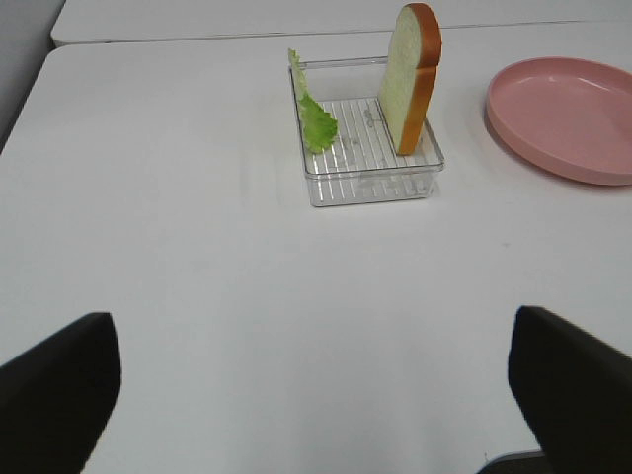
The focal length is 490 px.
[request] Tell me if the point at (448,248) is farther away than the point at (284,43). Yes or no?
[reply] no
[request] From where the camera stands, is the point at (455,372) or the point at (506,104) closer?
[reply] point at (455,372)
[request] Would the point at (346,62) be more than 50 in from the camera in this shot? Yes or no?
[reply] no
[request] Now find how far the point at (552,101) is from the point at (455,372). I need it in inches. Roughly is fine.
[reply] 15
